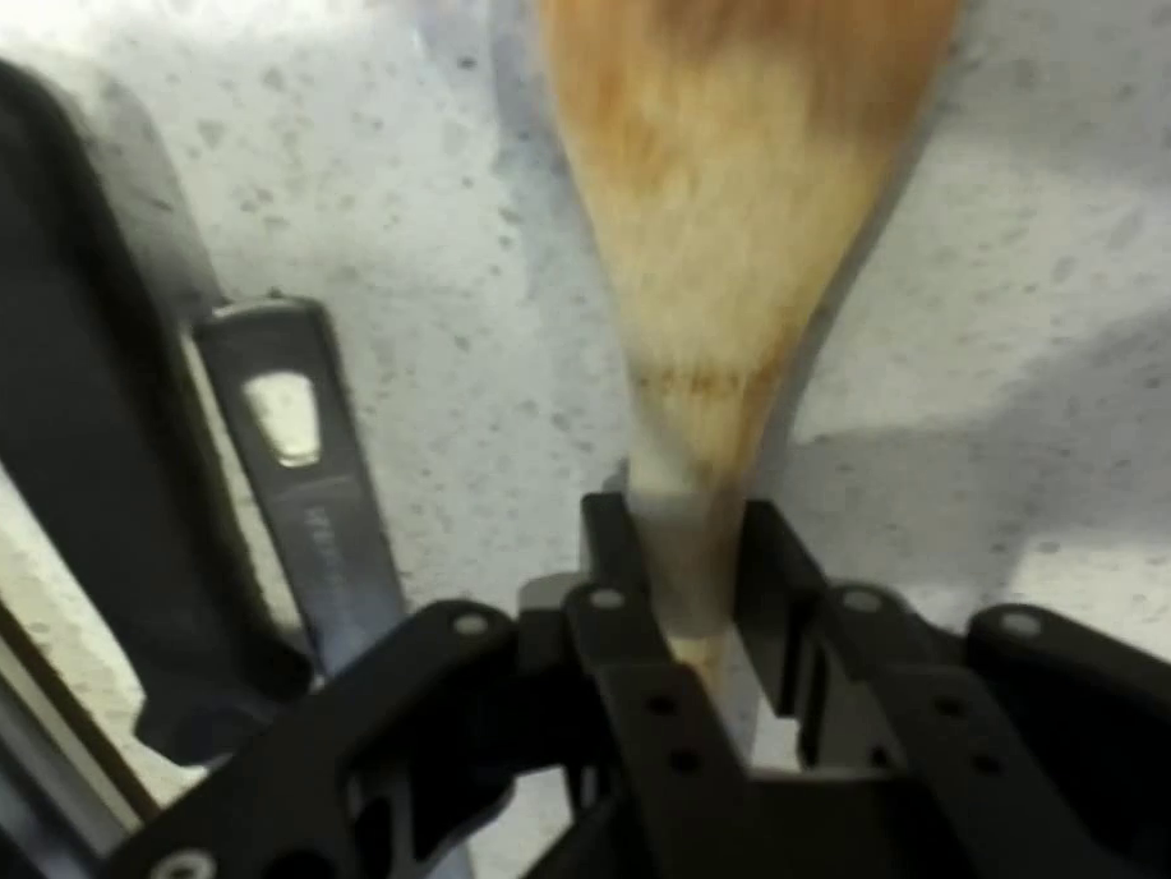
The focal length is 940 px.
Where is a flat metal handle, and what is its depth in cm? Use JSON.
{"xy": [314, 511], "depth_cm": 17.0}
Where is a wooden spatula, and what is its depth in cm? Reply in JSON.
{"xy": [728, 244], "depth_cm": 13.0}
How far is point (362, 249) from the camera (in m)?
0.147
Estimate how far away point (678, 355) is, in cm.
13.9
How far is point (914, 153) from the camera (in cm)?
14.4
